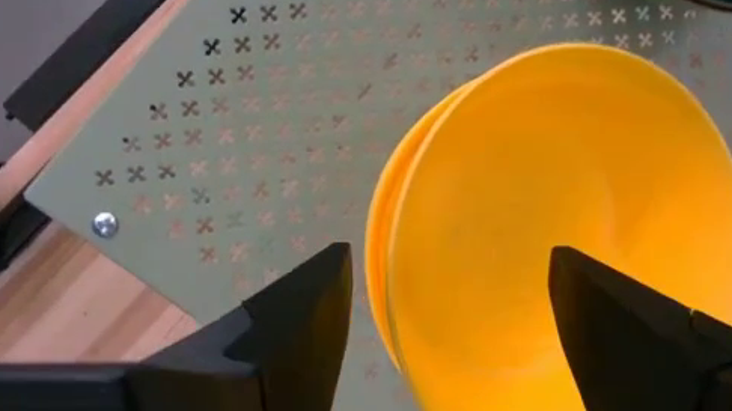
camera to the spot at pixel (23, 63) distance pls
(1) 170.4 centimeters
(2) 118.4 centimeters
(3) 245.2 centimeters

2

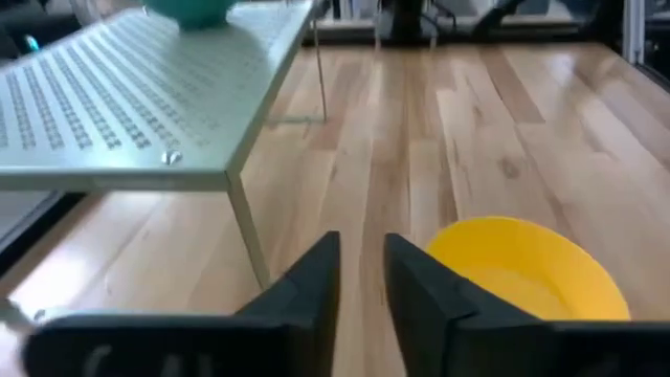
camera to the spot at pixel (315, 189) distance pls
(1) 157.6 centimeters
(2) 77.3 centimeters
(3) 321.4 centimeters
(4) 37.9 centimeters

4

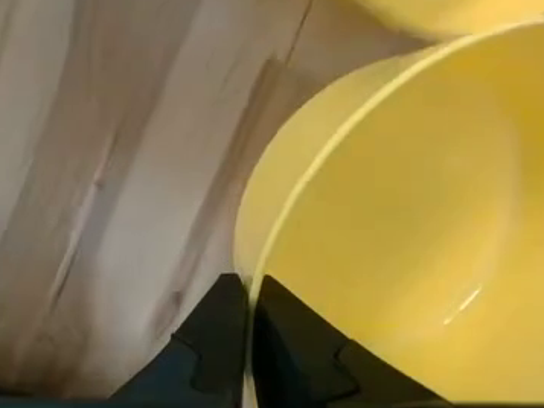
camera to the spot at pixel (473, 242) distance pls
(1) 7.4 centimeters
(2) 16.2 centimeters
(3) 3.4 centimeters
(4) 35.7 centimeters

2

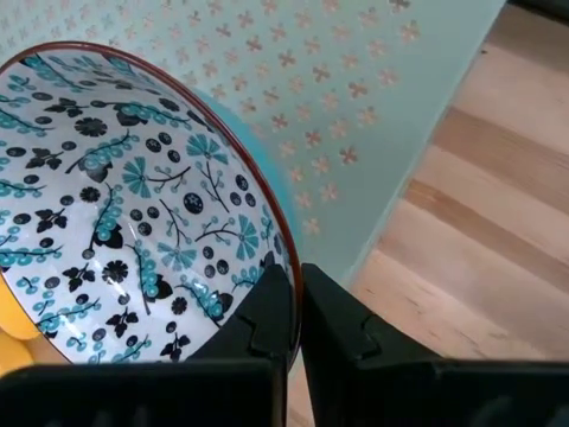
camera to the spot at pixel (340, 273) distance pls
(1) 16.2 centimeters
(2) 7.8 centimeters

1

